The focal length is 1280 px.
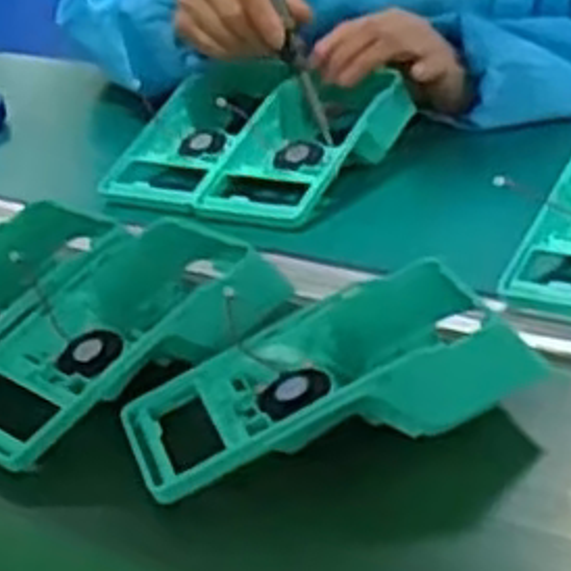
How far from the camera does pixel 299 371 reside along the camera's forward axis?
59.4 centimetres

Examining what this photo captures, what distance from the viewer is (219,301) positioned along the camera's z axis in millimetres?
629

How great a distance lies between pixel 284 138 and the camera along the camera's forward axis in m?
0.883

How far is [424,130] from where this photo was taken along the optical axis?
94.4 centimetres

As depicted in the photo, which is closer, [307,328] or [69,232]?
[307,328]

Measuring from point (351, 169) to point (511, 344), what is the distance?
33.7cm

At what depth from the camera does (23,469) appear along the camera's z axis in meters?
0.590

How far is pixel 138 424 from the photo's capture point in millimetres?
595

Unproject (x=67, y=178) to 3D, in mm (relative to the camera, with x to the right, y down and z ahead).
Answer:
(-187, -92, 1100)

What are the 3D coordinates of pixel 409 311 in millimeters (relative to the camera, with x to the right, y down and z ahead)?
(61, 13, 633)

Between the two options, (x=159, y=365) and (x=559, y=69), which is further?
(x=559, y=69)

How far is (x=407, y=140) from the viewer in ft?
3.068

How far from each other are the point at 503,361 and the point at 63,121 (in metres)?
0.616

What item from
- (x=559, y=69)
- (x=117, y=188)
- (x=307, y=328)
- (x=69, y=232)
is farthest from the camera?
(x=559, y=69)

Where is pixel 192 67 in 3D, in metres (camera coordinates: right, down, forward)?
(-0.067, -0.155, 0.927)

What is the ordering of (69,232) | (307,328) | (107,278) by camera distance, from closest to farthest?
1. (307,328)
2. (107,278)
3. (69,232)

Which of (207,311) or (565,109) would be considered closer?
(207,311)

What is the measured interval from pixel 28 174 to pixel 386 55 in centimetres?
32.9

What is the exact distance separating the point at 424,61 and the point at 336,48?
0.207 ft

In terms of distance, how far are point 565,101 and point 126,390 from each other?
1.534ft

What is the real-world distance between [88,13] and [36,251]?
0.351 m

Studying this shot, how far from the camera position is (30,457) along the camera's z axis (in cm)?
58.0

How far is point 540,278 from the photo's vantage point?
0.700m
